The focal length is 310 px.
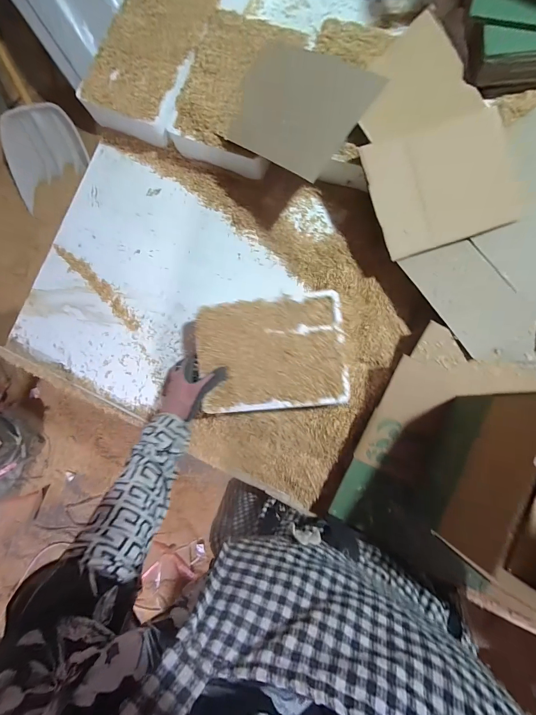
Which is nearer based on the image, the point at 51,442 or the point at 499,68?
the point at 499,68

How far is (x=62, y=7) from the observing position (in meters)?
1.190

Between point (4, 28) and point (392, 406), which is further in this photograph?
point (4, 28)

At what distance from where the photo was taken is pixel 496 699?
20.4cm

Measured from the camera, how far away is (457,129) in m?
0.557

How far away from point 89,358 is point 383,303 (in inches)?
22.80

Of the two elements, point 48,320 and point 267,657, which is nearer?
point 267,657

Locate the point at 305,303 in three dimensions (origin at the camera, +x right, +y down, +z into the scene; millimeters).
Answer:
(62, -90, 514)

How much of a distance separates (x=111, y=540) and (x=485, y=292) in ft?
2.201

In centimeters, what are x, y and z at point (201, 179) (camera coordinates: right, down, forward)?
(-13.3, -35.5, 62.3)

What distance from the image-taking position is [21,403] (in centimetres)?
145.8

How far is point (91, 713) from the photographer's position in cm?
15.8

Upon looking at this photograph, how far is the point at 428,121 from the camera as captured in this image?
0.578 metres

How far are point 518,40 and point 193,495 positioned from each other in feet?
5.466

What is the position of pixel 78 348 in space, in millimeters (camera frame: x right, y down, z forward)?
(-383, -19, 629)

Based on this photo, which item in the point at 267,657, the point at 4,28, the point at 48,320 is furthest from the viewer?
the point at 4,28

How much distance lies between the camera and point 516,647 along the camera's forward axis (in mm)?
1443

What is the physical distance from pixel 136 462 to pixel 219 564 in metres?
0.223

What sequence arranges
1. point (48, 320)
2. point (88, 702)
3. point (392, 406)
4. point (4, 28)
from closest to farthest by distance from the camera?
point (88, 702), point (392, 406), point (48, 320), point (4, 28)

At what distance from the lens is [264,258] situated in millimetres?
600

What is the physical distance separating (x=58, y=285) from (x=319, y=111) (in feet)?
1.986

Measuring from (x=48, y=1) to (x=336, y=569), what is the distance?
2.017 m

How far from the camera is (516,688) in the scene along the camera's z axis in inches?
56.30
